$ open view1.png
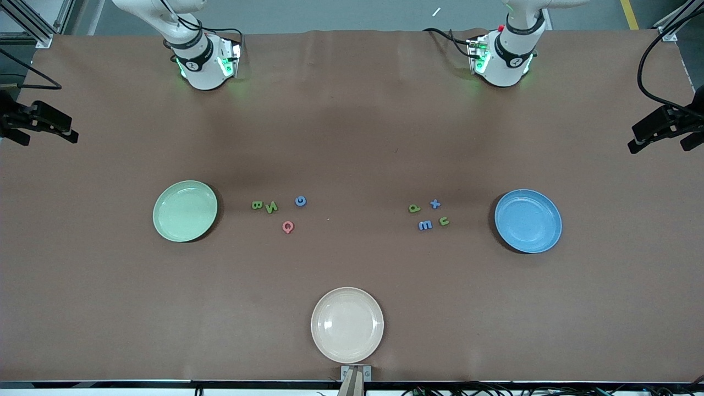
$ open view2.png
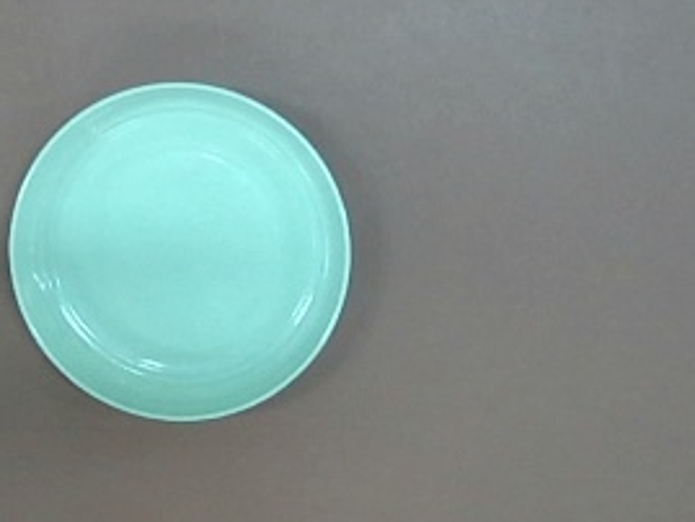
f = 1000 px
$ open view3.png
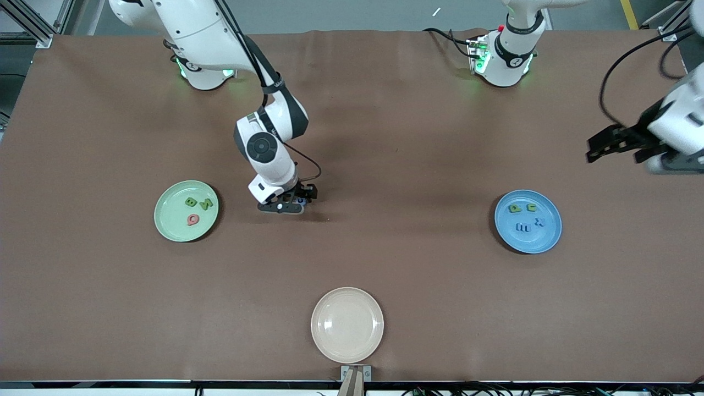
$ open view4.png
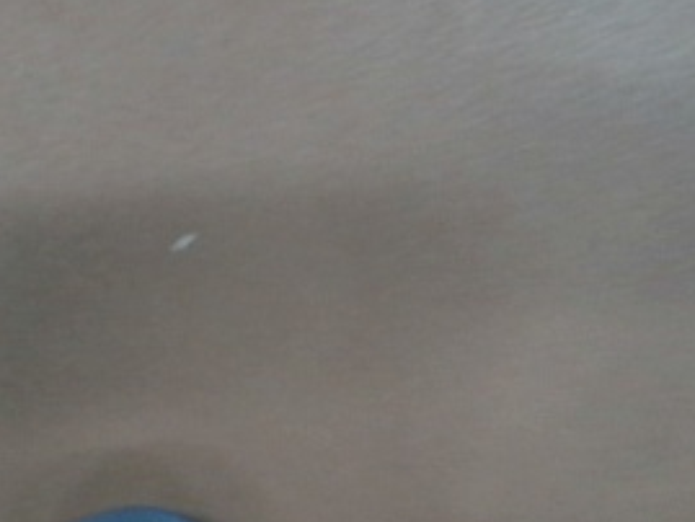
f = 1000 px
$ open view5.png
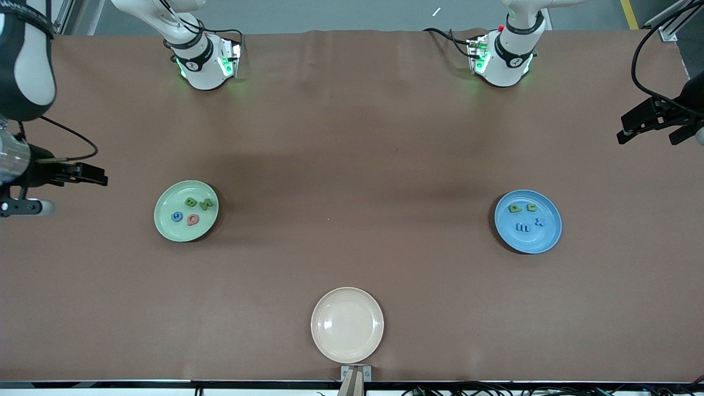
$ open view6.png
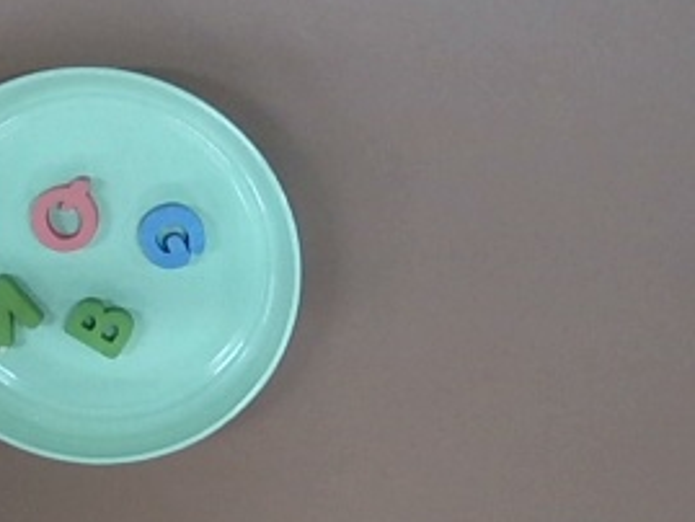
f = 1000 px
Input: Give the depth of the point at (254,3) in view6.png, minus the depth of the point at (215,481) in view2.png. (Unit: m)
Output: -0.155
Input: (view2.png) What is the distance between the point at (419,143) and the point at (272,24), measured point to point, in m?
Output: 0.111
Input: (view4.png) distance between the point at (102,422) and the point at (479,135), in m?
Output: 0.068
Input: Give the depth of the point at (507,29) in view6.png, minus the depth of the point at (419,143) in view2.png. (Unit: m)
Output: -0.115
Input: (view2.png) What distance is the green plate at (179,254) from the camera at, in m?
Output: 0.595
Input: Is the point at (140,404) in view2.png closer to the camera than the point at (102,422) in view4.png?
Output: No.
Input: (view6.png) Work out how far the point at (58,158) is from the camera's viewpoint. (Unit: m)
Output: 0.472
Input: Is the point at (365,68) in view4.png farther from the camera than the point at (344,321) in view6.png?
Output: No.
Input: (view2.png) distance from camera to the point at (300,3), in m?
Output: 0.582
